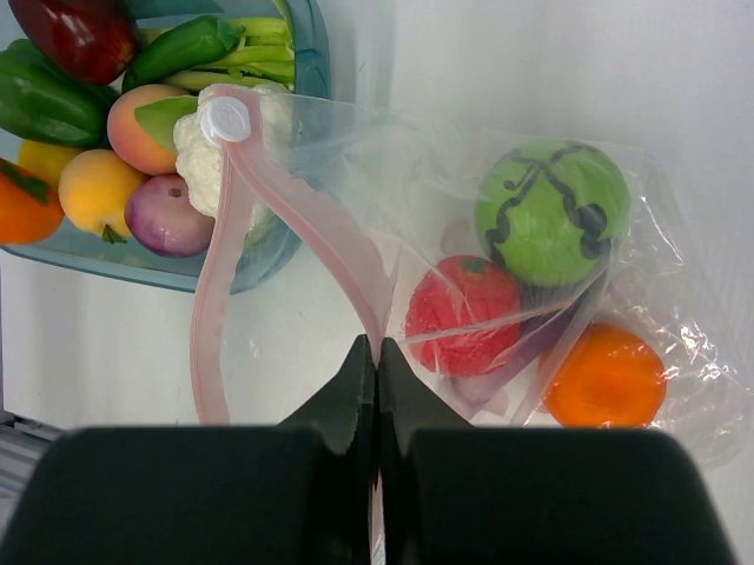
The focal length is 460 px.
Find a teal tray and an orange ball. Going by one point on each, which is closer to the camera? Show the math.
Teal tray: at (74, 250), depth ≈ 40.7 cm
Orange ball: at (608, 383), depth ≈ 27.5 cm
Comparison: 27.5 < 40.7
Closer: orange ball
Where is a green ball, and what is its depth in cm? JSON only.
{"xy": [554, 205], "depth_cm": 26.2}
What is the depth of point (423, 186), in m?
0.362
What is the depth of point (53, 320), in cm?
53.1
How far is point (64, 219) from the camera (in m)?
0.423
